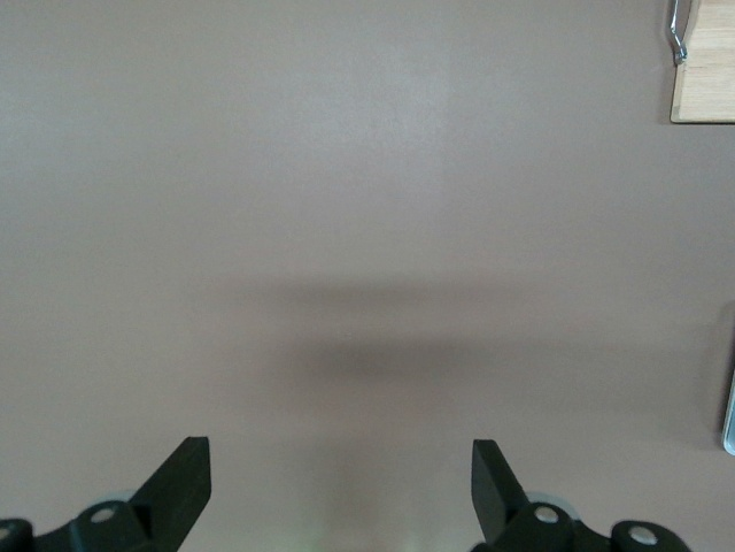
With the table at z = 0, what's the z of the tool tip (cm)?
39.2 centimetres.
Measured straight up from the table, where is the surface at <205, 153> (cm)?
0.0 centimetres.
